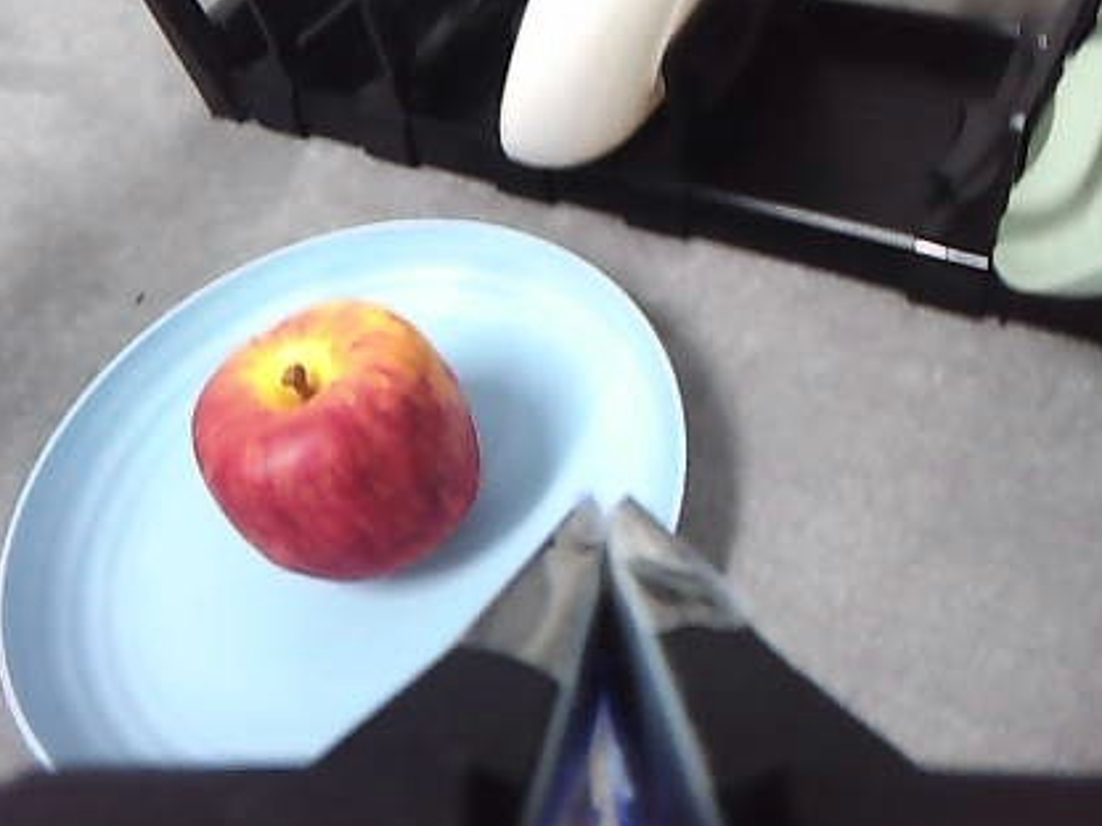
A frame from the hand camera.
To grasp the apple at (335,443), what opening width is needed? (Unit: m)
0.067
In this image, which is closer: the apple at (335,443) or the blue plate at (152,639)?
apple
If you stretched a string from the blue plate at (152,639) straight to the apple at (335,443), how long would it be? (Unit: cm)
9.9
